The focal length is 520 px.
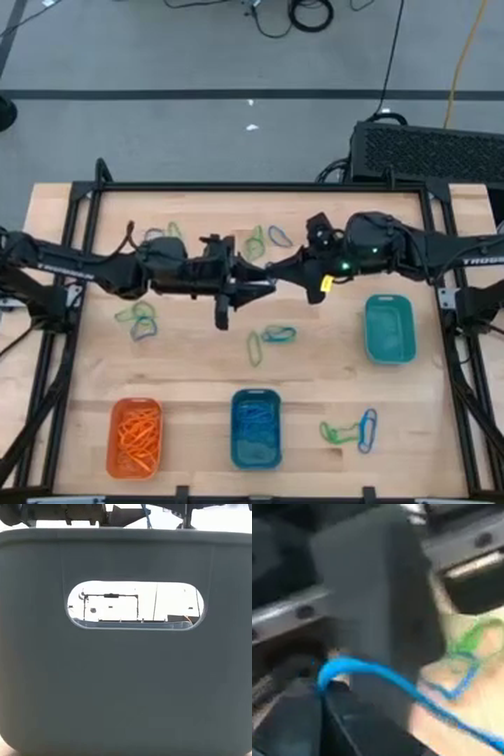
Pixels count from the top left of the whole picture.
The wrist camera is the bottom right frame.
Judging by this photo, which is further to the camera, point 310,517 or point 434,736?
point 434,736

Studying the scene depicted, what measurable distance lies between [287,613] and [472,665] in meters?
0.36

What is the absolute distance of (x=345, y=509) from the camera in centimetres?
17.8

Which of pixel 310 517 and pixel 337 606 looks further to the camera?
pixel 310 517

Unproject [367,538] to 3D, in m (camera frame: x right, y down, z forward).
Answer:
(-0.003, -0.025, 0.143)

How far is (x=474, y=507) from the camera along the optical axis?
17.1 cm

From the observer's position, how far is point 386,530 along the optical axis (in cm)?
14.3

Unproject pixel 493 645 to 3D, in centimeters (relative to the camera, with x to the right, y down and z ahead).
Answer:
(10.1, 1.3, 50.1)

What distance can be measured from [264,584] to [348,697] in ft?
0.26

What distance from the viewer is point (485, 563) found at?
7.40 inches

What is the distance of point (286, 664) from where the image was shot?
18.5 centimetres

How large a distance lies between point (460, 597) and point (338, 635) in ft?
0.23

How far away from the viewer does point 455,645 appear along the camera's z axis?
52.9 cm

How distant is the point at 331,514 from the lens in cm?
17.3

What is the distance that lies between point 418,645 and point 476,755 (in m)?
0.32

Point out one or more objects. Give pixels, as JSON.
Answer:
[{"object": "blue rubber band", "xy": [449, 721]}]

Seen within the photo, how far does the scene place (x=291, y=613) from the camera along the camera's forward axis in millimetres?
166

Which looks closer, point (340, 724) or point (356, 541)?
point (340, 724)
